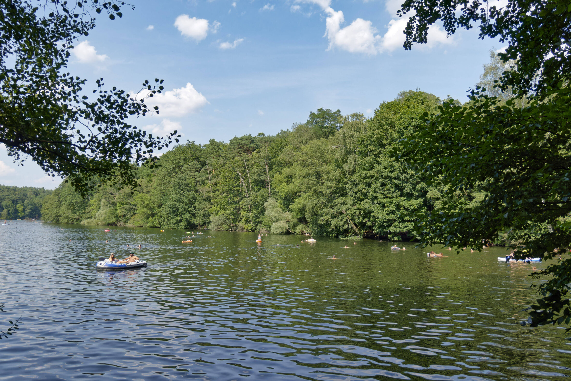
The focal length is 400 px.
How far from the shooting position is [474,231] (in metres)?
7.84

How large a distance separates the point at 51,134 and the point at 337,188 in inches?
2202

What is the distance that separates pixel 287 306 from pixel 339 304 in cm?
232

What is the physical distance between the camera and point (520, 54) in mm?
8759

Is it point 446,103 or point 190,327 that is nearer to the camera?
point 446,103

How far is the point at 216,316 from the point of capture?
15448mm

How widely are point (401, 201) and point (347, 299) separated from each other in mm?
34830

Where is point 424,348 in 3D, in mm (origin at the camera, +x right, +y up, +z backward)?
(4138, -4713, -11842)

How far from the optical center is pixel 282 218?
241 feet

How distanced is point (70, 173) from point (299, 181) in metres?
58.9

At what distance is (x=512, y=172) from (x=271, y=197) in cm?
7265

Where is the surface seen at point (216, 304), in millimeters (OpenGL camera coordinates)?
(-3053, -5074, -17592)

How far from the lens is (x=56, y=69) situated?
837 centimetres

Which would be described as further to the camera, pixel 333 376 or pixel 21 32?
pixel 333 376

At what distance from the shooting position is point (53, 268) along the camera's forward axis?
1103 inches

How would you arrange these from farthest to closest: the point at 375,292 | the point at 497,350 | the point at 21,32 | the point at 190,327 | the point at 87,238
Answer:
the point at 87,238 → the point at 375,292 → the point at 190,327 → the point at 497,350 → the point at 21,32

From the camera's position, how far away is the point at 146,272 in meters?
27.5

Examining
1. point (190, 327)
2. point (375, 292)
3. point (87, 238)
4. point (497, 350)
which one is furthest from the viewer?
point (87, 238)

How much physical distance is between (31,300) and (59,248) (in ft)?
92.5

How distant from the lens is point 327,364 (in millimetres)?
10525

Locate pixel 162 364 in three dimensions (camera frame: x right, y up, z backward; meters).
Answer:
(-3.25, -4.60, -10.43)

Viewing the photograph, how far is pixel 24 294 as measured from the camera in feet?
62.9

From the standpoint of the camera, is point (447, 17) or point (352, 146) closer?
point (447, 17)
